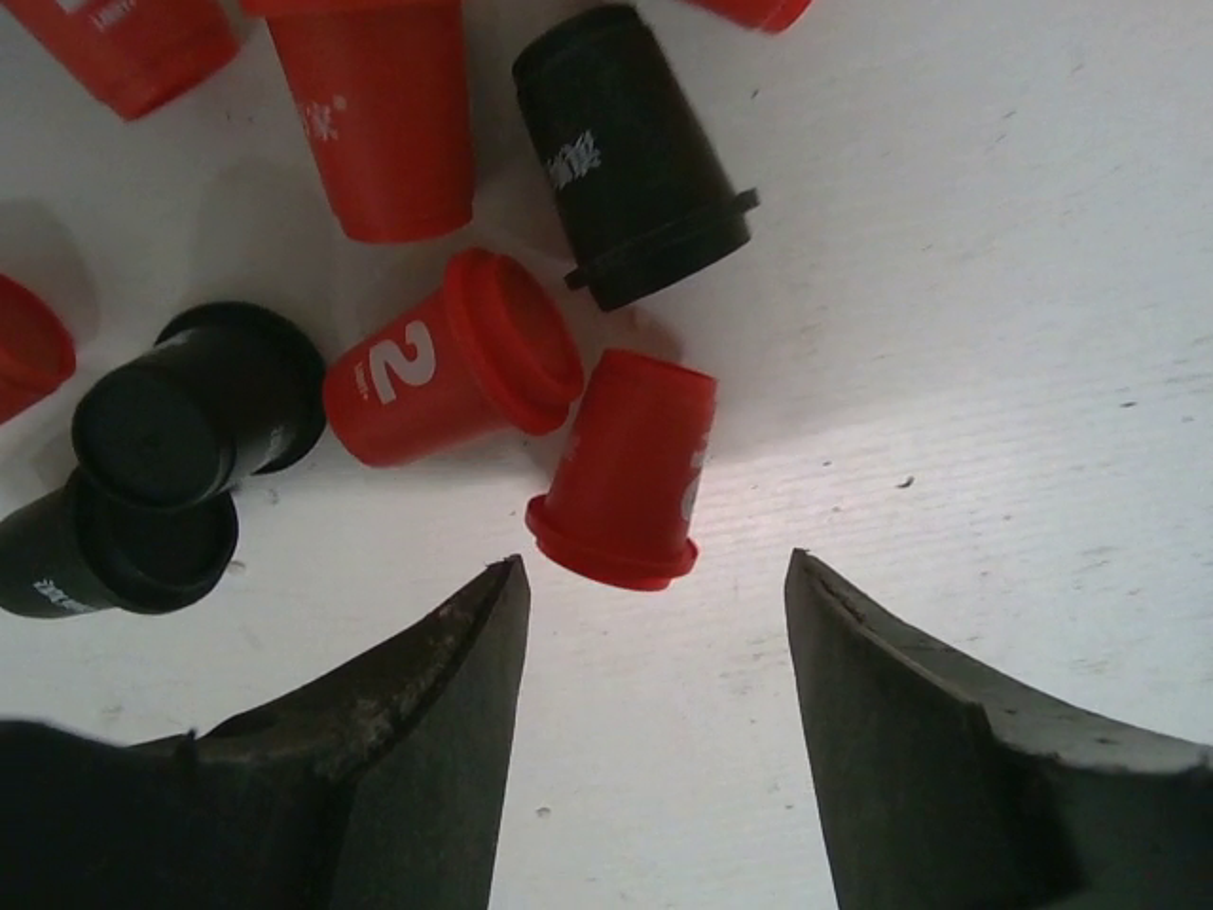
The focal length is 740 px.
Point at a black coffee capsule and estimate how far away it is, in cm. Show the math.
Position in the image: (220, 406)
Edges: (78, 452), (320, 357)
Span in pixels = √((320 - 78)² + (452 - 357)²) = 260 px
Actual span ≈ 4.6 cm
Distance from the camera = focal length · actual span / span in pixels = 740 · 4.6 / 260 = 13.1 cm
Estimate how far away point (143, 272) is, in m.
0.149
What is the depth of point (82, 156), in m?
0.140
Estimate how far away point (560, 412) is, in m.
0.139
